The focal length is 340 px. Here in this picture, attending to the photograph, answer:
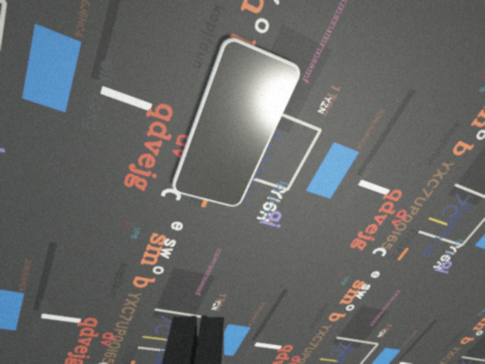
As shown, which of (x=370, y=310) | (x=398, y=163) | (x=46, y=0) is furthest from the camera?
(x=370, y=310)

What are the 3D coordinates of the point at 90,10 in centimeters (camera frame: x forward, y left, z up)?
(24.5, 10.9, 12.3)

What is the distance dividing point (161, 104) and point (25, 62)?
101 mm

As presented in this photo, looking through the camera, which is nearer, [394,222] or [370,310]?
[394,222]

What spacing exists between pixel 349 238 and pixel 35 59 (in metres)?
0.351

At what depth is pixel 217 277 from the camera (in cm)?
39.1

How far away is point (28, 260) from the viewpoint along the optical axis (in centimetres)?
33.6

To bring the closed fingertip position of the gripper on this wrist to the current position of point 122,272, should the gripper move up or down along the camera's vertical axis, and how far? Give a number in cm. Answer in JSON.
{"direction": "down", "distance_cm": 5.4}

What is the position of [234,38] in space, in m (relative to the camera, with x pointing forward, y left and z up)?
(0.265, 0.006, 0.110)

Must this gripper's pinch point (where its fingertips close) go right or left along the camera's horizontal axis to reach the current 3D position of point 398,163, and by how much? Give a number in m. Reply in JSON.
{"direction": "right", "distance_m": 0.174}

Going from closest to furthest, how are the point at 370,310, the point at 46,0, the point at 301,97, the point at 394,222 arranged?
the point at 46,0 → the point at 301,97 → the point at 394,222 → the point at 370,310

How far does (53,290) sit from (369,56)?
1.262 ft

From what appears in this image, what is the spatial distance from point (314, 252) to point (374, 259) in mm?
83

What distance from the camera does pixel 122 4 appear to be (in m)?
0.247

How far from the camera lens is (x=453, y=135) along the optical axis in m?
0.354

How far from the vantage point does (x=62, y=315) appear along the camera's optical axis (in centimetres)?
37.7

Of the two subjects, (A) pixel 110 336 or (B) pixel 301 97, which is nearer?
(B) pixel 301 97

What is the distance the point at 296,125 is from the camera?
1.040ft

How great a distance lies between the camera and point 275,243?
38.2 cm

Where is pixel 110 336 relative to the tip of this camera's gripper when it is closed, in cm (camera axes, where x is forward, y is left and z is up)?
(31.7, 14.5, -14.1)

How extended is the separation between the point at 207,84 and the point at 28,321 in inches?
12.70

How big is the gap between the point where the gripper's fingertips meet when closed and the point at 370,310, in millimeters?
447

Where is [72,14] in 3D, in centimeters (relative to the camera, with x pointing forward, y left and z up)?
(24.4, 12.1, 11.9)

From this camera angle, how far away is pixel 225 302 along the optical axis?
16.29 inches

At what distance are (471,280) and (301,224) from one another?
291 millimetres

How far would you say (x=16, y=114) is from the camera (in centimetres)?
26.9
